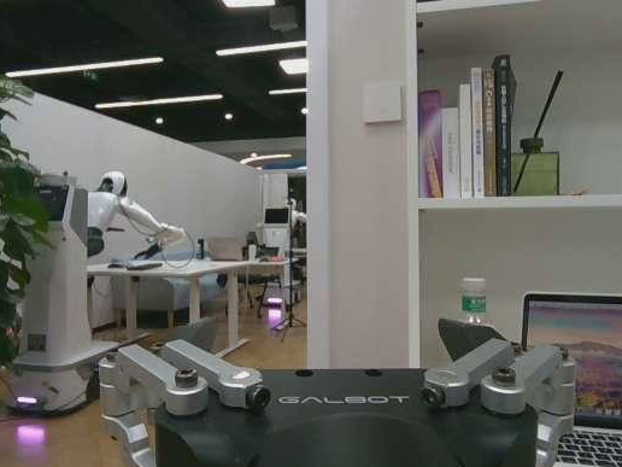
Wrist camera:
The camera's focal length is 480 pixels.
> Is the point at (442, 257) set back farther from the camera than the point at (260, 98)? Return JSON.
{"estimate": false}
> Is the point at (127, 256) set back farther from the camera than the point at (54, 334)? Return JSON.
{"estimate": true}
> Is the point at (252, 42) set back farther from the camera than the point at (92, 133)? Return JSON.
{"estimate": true}
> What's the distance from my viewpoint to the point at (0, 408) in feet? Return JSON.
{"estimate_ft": 8.8}
